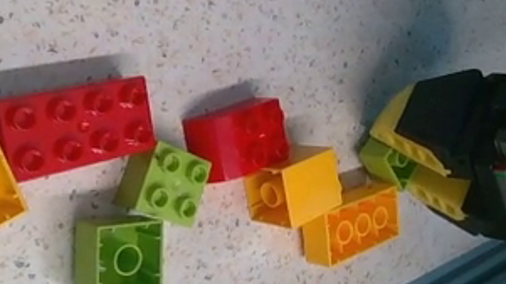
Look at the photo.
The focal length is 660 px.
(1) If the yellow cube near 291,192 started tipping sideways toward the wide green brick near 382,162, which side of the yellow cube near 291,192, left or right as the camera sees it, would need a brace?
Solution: Right.
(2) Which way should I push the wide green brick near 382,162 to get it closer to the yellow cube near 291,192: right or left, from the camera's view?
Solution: Left.
